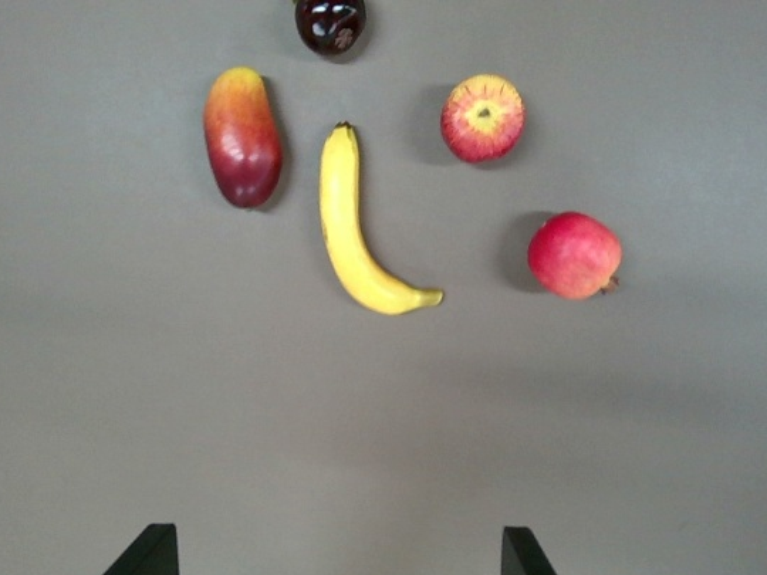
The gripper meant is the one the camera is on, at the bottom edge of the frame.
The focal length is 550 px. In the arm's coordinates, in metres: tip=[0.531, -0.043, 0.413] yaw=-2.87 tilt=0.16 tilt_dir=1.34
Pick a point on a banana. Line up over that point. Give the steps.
Banana: pixel (377, 290)
Spot straight below the gripper: (394, 314)
Gap right in the picture: about -0.015 m
Gap up in the picture: about 0.030 m
Picture right, in the arm's axes = (cos(yaw), sin(yaw)) = (cos(-2.87), sin(-2.87)) = (-0.963, -0.268)
Picture up, in the arm's axes = (-sin(yaw), cos(yaw)) = (0.268, -0.963)
Move = gap right * picture right + gap up * picture up = -0.015 * (-0.963, -0.268) + 0.030 * (0.268, -0.963) = (0.022, -0.025) m
New position = tip + move = (0.531, -0.043) + (0.022, -0.025) = (0.553, -0.068) m
Distance to move = sqrt(0.022^2 + (-0.025)^2) = 0.033 m
Lined up to begin with (within 0.02 m)? 0.033 >= 0.02, so no
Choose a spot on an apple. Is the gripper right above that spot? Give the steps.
Apple: pixel (480, 121)
Spot straight below the gripper: (394, 314)
Gap right in the picture: about 0.076 m
Gap up in the picture: about 0.174 m
Picture right, in the arm's axes = (cos(yaw), sin(yaw)) = (cos(-2.87), sin(-2.87)) = (-0.963, -0.268)
Picture up, in the arm's axes = (-sin(yaw), cos(yaw)) = (0.268, -0.963)
Move = gap right * picture right + gap up * picture up = 0.076 * (-0.963, -0.268) + 0.174 * (0.268, -0.963) = (-0.027, -0.188) m
New position = tip + move = (0.531, -0.043) + (-0.027, -0.188) = (0.504, -0.231) m
Distance to move = sqrt((-0.027)^2 + (-0.188)^2) = 0.190 m
Lined up (within 0.02 m)? 0.190 >= 0.02, so no
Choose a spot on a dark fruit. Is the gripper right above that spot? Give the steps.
Dark fruit: pixel (330, 24)
Spot straight below the gripper: (394, 314)
Gap right in the picture: about -0.049 m
Gap up in the picture: about 0.258 m
Picture right, in the arm's axes = (cos(yaw), sin(yaw)) = (cos(-2.87), sin(-2.87)) = (-0.963, -0.268)
Picture up, in the arm's axes = (-sin(yaw), cos(yaw)) = (0.268, -0.963)
Move = gap right * picture right + gap up * picture up = -0.049 * (-0.963, -0.268) + 0.258 * (0.268, -0.963) = (0.116, -0.235) m
New position = tip + move = (0.531, -0.043) + (0.116, -0.235) = (0.647, -0.278) m
Distance to move = sqrt(0.116^2 + (-0.235)^2) = 0.262 m
Lined up (within 0.02 m)? 0.262 >= 0.02, so no
